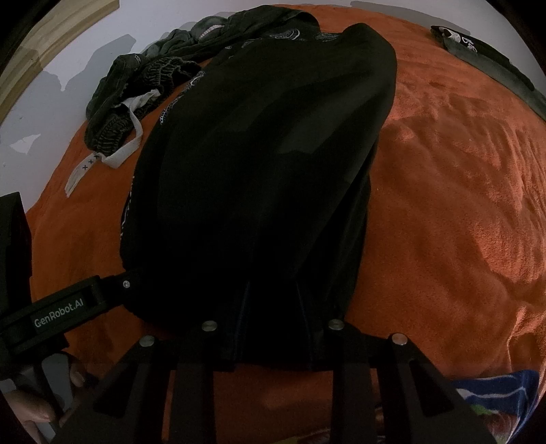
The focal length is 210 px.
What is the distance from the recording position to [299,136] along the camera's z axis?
4.61 inches

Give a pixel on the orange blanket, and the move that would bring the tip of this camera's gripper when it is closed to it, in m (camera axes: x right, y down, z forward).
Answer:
[444,205], offset (0.147, -0.059, 0.009)

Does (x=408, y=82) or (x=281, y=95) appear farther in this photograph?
(x=408, y=82)

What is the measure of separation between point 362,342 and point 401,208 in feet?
0.396

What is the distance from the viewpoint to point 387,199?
0.502ft

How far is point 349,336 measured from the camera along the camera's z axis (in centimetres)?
7.2

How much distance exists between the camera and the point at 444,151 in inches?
6.24

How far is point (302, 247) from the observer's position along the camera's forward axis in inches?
4.35

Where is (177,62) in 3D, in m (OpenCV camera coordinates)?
(-0.182, -0.320, 0.273)

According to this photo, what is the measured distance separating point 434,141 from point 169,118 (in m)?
0.265

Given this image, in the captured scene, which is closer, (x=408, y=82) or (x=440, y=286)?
(x=440, y=286)

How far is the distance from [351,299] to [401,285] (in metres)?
0.038

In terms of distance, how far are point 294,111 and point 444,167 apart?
6.30 inches

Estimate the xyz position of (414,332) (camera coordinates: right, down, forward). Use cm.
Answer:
(9.6, 6.9, 10.9)

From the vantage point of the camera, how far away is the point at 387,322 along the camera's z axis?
11.7 centimetres

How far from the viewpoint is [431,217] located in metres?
0.138

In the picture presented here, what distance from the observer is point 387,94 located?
13.0cm
